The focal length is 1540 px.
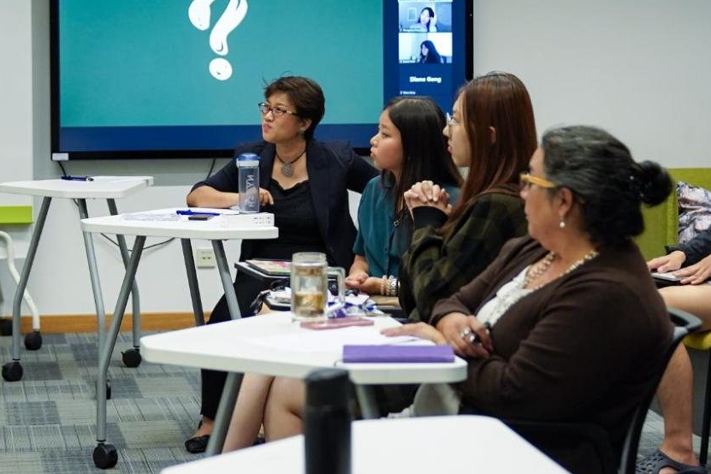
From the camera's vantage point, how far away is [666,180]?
308cm

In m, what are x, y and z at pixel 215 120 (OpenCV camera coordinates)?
(-0.66, -0.55, 7.15)

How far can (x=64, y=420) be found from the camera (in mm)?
5507

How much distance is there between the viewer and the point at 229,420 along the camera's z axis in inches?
139

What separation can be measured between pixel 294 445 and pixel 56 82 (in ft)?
16.2

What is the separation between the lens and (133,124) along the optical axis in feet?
23.2

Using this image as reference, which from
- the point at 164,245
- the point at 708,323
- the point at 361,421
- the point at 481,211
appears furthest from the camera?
the point at 164,245

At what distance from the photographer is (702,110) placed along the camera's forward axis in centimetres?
762

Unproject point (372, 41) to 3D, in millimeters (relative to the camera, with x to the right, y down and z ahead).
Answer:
(81, -921, 7234)

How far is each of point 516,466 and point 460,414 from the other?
77cm

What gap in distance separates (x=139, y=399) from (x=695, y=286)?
7.05 ft

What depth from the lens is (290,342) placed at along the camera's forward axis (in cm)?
306

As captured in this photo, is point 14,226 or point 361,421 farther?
point 14,226

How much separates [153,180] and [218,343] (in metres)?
4.25

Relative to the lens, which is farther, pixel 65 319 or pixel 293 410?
pixel 65 319

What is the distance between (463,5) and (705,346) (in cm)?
272

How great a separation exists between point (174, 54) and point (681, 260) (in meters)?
2.82

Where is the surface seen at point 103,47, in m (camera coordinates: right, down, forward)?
(-1.16, -0.87, 6.99)

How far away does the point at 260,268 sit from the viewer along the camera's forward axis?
4.28m

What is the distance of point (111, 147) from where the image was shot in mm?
7078

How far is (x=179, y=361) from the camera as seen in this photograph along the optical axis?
3.01m

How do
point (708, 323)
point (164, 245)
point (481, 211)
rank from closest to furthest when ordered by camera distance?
point (481, 211)
point (708, 323)
point (164, 245)
